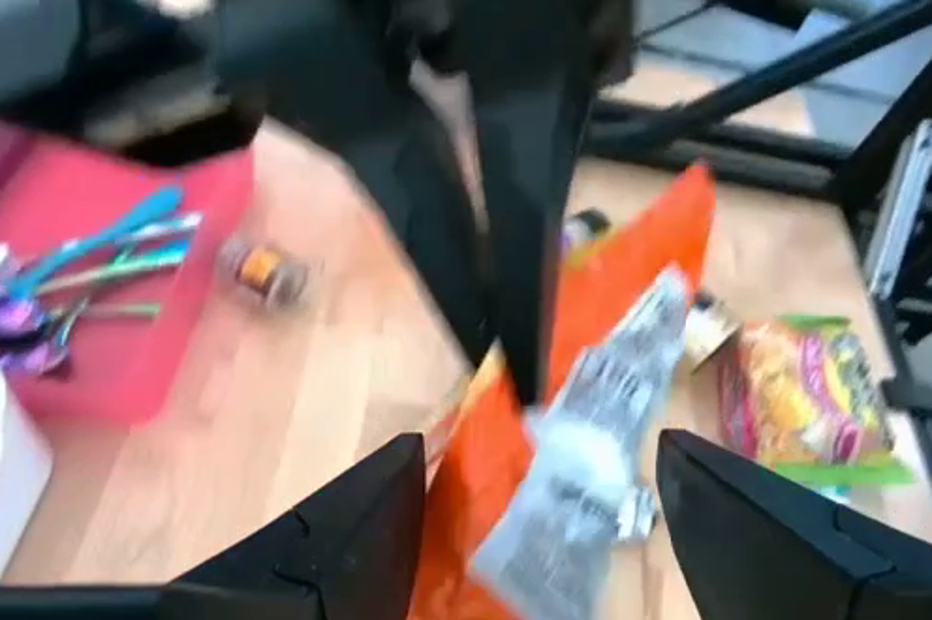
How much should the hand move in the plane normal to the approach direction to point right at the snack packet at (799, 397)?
Move the gripper 8.3 inches right and 4.8 inches down.
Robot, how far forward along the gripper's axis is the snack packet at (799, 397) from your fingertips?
Roughly 11.3 inches.
